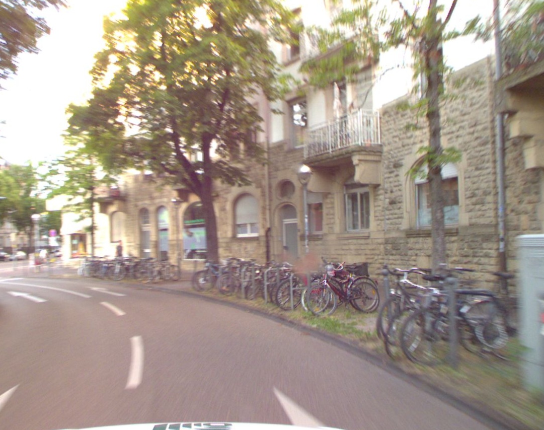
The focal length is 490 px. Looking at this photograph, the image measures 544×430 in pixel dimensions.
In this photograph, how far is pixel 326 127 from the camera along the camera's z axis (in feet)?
57.7

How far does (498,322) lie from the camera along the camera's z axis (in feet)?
21.2

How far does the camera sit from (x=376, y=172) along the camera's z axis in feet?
53.7

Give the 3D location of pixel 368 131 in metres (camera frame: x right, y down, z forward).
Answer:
(2.86, -2.59, 16.38)

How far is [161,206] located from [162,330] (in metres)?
19.7

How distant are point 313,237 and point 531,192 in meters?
8.68

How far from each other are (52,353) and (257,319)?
458cm

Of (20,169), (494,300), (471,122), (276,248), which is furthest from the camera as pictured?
(20,169)

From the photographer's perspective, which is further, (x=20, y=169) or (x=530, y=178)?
(x=20, y=169)

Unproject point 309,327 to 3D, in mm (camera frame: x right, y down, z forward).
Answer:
(602, 1986, 8870)

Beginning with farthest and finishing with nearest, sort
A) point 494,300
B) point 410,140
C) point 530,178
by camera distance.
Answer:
1. point 410,140
2. point 530,178
3. point 494,300

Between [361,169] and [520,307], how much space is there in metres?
11.2

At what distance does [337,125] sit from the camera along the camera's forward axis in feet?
55.6

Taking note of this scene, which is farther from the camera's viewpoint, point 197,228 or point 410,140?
point 197,228

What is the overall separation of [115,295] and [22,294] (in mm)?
4416

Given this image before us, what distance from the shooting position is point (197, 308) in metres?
12.1

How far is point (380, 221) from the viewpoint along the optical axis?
16627mm

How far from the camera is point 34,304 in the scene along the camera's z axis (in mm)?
13555

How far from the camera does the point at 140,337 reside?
26.3 feet

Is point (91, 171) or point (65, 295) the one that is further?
point (91, 171)

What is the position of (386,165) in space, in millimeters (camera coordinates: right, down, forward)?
(3369, -1471, 16009)

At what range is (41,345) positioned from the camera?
7.44 m

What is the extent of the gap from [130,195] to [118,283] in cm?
993
